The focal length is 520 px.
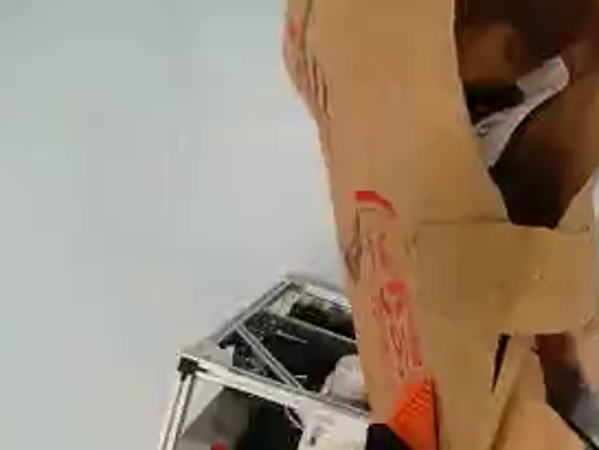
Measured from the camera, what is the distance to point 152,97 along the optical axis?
1.289 meters

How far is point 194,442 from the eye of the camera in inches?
31.38

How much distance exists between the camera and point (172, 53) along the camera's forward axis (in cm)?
126.7

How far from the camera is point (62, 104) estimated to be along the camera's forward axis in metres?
1.341

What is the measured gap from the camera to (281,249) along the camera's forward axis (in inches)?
49.44

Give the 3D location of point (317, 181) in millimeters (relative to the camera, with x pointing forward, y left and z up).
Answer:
(1215, -46, 92)

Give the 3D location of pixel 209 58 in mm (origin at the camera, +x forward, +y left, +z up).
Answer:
(1248, 168, 335)

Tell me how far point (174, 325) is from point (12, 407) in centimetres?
49.1

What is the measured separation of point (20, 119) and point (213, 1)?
49.8cm

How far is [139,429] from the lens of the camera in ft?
4.603

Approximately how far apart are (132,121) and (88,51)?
157 mm

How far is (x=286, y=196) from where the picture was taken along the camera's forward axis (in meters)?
1.241

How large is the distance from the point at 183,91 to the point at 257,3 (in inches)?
9.42

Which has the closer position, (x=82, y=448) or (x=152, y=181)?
(x=152, y=181)

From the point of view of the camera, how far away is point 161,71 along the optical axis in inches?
50.27

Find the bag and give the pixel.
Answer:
(389, 132)
